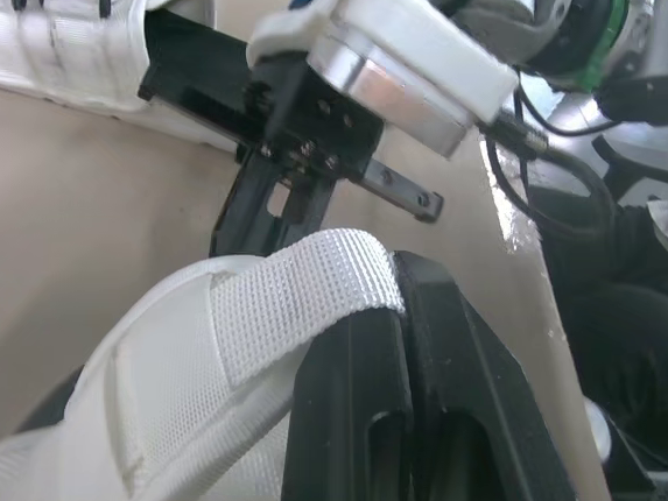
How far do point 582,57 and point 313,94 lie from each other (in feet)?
0.552

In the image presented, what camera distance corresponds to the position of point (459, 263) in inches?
10.33

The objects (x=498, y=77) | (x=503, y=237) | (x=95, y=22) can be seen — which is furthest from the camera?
(x=503, y=237)

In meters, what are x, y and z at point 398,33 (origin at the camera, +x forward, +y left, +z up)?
(0.100, -0.014, 0.048)

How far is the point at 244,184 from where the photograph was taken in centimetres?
16.4

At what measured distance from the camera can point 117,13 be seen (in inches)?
8.60

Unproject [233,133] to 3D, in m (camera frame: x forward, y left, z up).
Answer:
(0.179, 0.039, 0.045)

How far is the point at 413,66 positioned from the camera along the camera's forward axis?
103 mm

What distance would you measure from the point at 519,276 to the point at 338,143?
0.168 meters

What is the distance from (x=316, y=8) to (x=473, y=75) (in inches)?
2.25

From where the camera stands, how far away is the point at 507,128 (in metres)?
0.131

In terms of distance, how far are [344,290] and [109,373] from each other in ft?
0.190

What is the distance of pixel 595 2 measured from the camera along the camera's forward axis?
0.217m

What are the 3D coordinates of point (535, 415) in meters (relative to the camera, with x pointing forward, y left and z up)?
(0.059, -0.027, -0.022)

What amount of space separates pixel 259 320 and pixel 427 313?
0.090 ft

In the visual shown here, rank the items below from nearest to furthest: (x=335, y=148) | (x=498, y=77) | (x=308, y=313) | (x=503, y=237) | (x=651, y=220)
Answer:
(x=308, y=313) → (x=498, y=77) → (x=335, y=148) → (x=503, y=237) → (x=651, y=220)

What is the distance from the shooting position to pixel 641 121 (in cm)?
27.0

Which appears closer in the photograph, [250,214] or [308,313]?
[308,313]

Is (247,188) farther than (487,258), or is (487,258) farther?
(487,258)

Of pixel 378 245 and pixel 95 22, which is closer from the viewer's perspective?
pixel 378 245

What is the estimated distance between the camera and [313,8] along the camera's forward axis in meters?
0.137

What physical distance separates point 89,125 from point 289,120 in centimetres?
15.2

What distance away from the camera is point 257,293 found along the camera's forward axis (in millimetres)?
80
